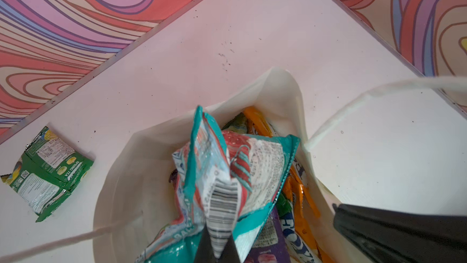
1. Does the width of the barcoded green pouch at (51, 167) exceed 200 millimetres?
No
